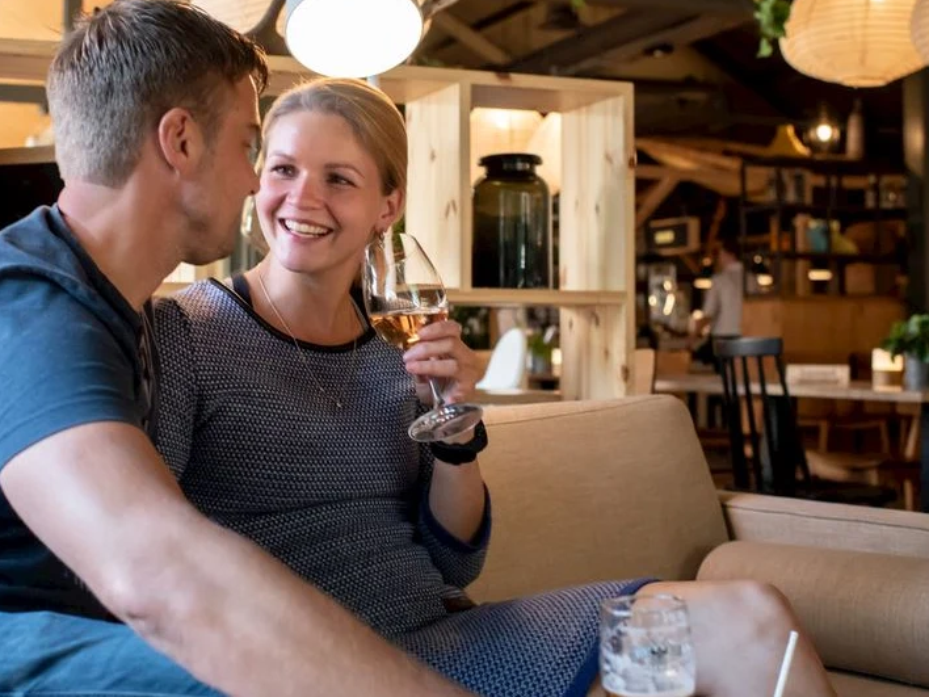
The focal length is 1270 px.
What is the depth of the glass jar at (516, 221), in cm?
316.6
